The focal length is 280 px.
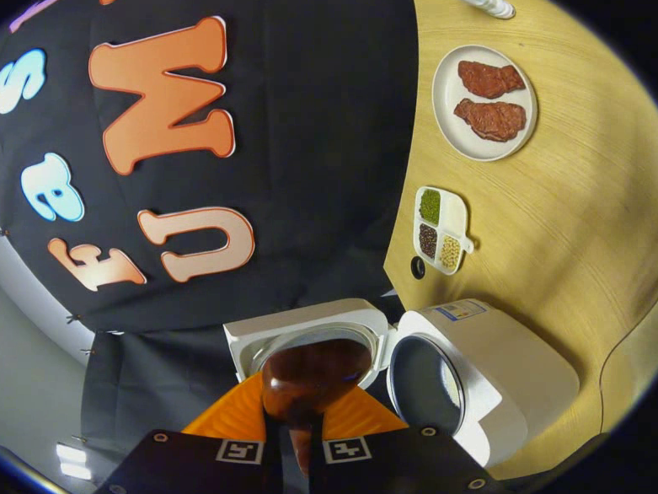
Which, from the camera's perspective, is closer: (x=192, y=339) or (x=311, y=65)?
(x=311, y=65)

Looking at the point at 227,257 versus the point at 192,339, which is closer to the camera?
the point at 227,257

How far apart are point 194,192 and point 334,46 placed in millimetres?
502

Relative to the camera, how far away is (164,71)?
0.35 meters

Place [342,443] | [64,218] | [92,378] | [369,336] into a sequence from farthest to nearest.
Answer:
1. [92,378]
2. [64,218]
3. [369,336]
4. [342,443]

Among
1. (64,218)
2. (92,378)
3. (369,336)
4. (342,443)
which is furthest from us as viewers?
(92,378)

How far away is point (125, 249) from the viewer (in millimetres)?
618

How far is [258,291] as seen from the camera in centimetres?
90.8

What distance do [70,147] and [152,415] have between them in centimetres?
107.9

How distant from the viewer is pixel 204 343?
0.98m

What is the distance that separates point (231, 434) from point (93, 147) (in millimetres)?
678

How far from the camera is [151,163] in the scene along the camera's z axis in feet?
1.60

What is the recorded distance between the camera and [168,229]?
0.62m

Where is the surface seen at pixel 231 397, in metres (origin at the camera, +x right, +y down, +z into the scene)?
(-0.040, 0.075, 0.095)

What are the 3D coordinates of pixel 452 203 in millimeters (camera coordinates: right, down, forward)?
(230, -88, 458)

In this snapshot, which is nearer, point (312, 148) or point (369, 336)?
point (369, 336)

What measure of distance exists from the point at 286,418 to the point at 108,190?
0.70 metres

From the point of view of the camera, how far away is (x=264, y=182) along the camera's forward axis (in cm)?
63.4

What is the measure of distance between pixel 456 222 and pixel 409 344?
0.838 ft

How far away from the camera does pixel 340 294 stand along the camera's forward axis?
3.507 feet

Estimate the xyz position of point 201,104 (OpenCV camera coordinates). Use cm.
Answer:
(-24.7, -33.4, 43.7)

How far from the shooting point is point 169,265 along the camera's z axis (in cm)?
70.9

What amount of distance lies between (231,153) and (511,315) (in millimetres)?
653
